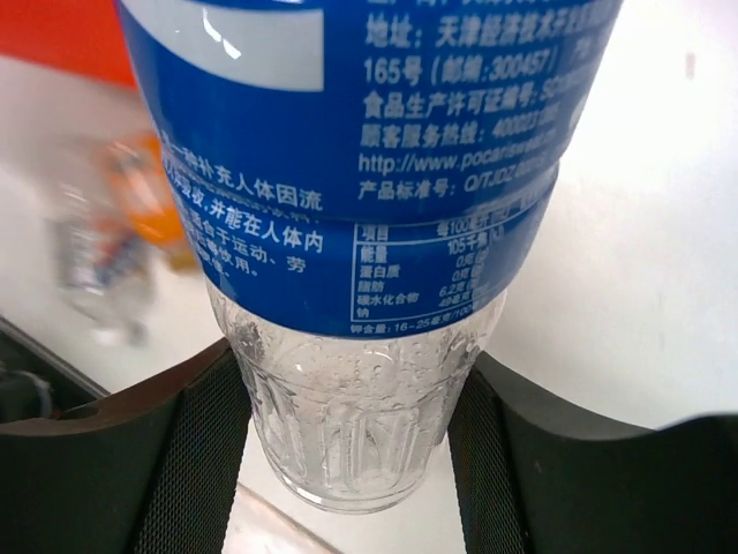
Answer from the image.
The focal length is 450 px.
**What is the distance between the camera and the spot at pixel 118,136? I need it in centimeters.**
47.2 cm

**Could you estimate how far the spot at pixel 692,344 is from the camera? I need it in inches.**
12.3 in

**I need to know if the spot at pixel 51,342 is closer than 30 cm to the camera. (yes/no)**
No

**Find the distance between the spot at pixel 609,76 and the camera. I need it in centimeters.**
31.5 cm

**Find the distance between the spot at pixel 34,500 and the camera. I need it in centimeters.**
3.0 cm

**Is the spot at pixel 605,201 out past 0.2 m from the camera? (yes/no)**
Yes

